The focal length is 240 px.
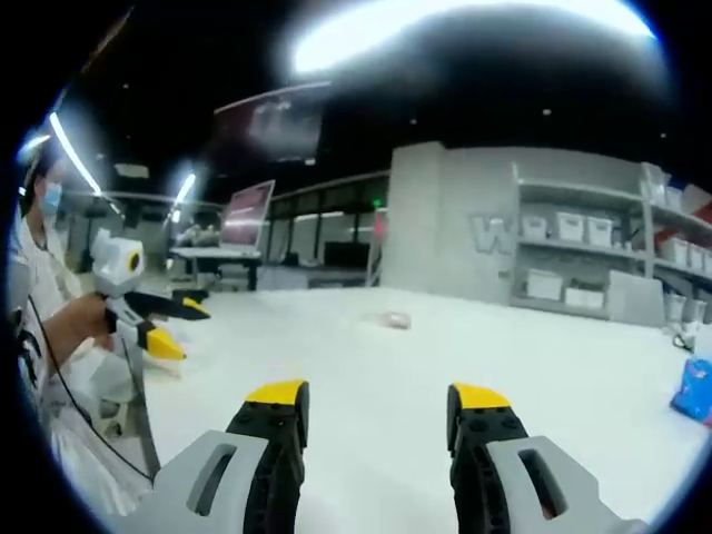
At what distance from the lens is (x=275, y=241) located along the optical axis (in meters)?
5.02

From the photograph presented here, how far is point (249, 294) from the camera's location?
0.67 meters

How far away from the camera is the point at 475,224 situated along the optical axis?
2.70 m

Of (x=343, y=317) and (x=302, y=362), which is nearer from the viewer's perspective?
(x=302, y=362)

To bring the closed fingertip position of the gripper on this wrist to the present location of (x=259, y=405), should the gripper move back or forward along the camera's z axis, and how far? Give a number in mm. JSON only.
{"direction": "back", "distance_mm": 55}

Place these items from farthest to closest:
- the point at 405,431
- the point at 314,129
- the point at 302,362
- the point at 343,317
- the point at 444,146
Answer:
1. the point at 444,146
2. the point at 314,129
3. the point at 343,317
4. the point at 302,362
5. the point at 405,431

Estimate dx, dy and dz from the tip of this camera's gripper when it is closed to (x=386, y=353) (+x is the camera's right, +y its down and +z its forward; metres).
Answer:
(0.013, 0.066, 0.230)

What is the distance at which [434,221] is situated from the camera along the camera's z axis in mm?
2773

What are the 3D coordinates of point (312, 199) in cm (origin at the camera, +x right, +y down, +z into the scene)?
(-121.2, -156.5, 455.1)

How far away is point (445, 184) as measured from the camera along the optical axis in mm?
2886

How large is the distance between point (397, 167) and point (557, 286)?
8.254 ft

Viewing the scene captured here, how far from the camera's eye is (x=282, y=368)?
25.6 centimetres

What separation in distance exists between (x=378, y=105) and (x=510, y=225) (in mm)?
2146

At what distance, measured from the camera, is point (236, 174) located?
0.71 m

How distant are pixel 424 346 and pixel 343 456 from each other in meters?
0.29

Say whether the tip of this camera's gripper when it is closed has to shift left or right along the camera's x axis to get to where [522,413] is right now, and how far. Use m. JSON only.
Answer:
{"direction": "right", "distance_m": 0.149}

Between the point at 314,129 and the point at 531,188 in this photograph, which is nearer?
the point at 314,129

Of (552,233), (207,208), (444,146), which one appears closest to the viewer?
(552,233)

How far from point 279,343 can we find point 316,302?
371 millimetres

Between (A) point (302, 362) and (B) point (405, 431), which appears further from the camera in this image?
(A) point (302, 362)

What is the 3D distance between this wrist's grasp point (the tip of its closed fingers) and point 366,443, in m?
0.08

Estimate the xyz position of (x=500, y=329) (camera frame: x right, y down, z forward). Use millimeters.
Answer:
(341, 143, 549)

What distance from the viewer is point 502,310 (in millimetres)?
874

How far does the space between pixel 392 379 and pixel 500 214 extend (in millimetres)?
2892

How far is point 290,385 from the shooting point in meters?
0.09

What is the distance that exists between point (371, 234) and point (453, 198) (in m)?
1.56

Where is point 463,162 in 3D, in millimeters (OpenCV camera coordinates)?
(1243, -1529, 2754)
